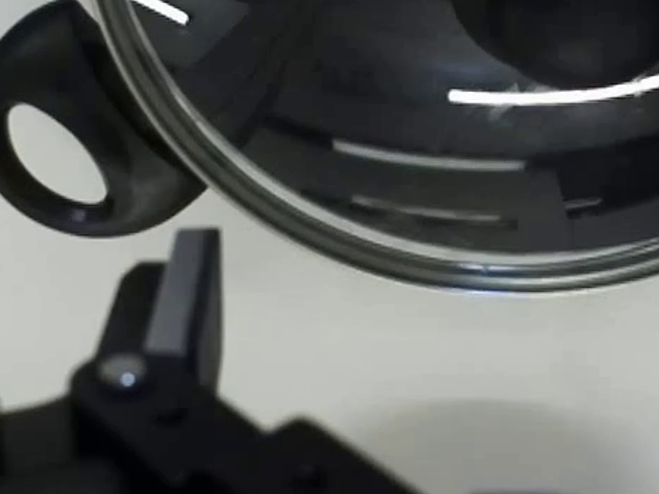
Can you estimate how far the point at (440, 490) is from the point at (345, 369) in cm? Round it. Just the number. 11
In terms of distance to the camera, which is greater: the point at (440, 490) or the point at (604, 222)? point at (440, 490)
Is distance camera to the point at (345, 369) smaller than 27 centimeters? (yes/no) No
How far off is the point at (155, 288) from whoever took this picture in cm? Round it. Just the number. 14
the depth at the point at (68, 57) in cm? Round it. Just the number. 31
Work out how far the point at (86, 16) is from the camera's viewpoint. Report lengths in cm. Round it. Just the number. 31
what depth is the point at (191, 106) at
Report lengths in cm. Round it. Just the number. 29
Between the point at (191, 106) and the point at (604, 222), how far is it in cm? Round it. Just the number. 12
